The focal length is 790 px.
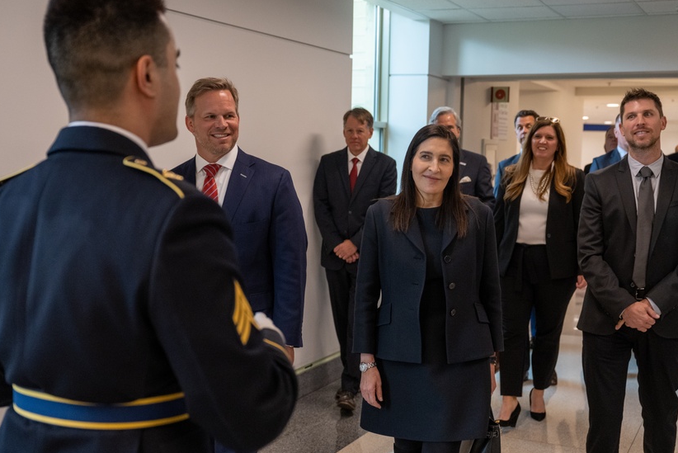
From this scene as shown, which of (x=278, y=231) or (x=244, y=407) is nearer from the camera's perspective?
(x=244, y=407)

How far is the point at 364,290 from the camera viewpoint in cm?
289

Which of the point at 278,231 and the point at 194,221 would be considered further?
the point at 278,231

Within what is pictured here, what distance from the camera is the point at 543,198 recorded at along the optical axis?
469 cm

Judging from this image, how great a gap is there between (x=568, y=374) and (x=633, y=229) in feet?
10.1

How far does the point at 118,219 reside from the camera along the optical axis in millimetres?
1174

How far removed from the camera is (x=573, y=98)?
47.0ft

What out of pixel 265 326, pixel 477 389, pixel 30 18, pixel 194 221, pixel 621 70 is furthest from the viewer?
pixel 621 70

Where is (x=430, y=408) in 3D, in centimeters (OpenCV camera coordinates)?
(32, 64, 276)

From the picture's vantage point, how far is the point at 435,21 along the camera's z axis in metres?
7.71

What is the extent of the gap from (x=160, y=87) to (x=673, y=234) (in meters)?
2.57

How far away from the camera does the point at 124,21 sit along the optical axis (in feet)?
3.99

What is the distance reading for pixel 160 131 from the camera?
51.5 inches

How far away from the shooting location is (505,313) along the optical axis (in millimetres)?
4753

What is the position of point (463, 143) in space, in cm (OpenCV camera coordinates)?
(135, -90, 848)

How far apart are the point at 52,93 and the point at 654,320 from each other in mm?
2835

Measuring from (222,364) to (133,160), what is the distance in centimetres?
35

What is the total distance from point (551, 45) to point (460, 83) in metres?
1.05

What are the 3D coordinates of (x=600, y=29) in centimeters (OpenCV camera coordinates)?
(243, -183, 728)

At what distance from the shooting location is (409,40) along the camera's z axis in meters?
7.63

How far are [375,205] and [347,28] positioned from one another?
349 centimetres

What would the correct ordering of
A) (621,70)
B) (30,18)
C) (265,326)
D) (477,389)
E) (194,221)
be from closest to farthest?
(194,221) < (265,326) < (477,389) < (30,18) < (621,70)

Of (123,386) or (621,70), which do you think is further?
(621,70)
